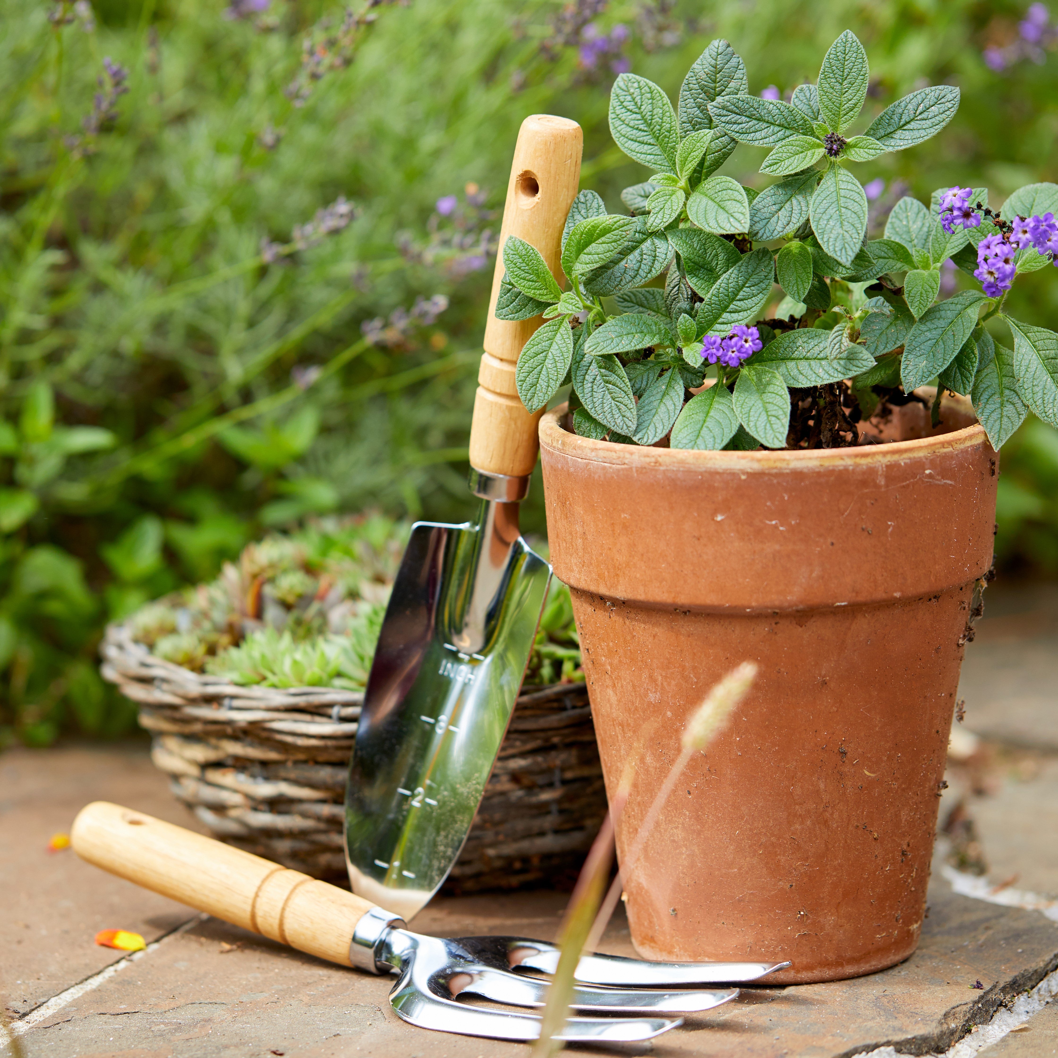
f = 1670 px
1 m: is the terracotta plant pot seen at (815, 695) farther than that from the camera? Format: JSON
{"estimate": false}
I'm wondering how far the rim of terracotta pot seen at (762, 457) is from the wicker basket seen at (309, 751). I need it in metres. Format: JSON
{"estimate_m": 0.215}
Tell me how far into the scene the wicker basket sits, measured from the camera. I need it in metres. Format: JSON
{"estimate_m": 0.622}
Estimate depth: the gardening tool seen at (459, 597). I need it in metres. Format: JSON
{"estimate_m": 0.624}
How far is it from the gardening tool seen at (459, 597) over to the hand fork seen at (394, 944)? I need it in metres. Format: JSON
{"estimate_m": 0.132}
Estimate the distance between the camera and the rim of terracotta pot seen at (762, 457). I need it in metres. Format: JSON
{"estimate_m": 0.513}
